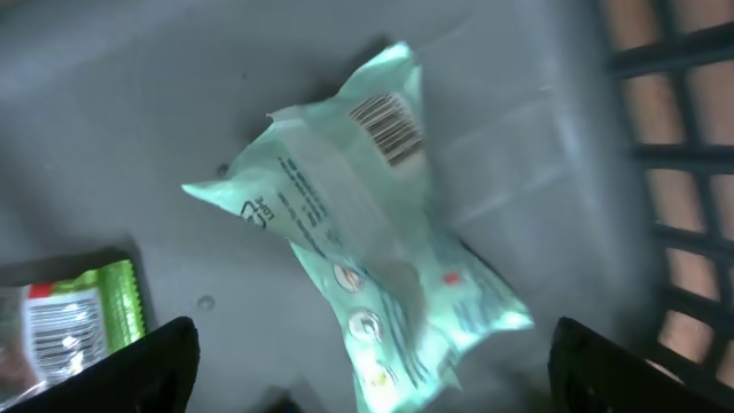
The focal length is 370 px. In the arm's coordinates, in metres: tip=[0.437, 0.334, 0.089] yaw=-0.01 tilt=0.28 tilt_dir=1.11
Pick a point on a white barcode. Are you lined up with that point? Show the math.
White barcode: at (383, 116)
Where the gripper would land: (356, 294)
Error right in the picture ≈ 0.010 m
Error up in the picture ≈ 0.056 m
Picture right, in the arm's axes = (cos(yaw), sin(yaw)) = (cos(-0.01), sin(-0.01)) = (1.000, -0.010)
Picture up, in the arm's axes = (-sin(yaw), cos(yaw)) = (0.010, 1.000)
Move = error right * picture right + error up * picture up = 0.010 * (1.000, -0.010) + 0.056 * (0.010, 1.000) = (0.011, 0.056) m
New position = tip + move = (0.437, 0.334) + (0.011, 0.056) = (0.448, 0.390) m
Distance to move = sqrt(0.011^2 + 0.056^2) = 0.057 m
Lined up (within 0.02 m)? 0.057 >= 0.02, so no
